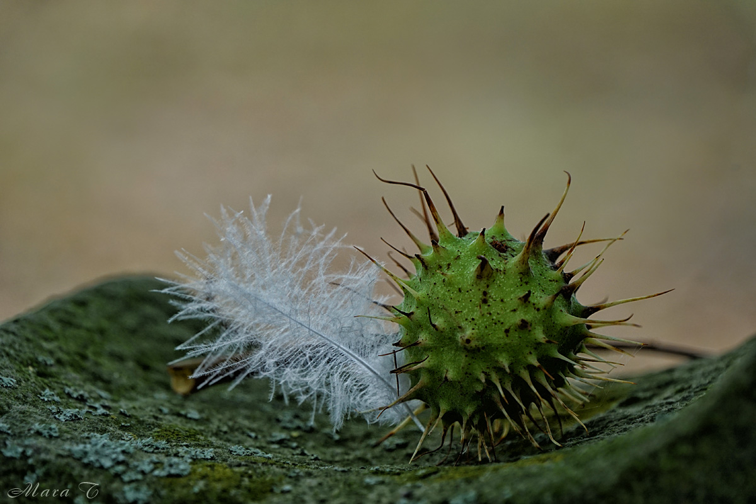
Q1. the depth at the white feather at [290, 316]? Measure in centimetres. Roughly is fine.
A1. 15 cm

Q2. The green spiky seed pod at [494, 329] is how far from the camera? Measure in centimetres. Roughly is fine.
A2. 13 cm

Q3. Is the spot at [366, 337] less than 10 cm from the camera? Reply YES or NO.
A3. NO

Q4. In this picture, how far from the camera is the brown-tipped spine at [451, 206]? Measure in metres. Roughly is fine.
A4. 0.15 m

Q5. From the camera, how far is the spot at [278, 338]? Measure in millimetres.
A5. 154 mm

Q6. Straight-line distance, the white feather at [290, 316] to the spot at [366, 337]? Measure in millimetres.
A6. 16 mm

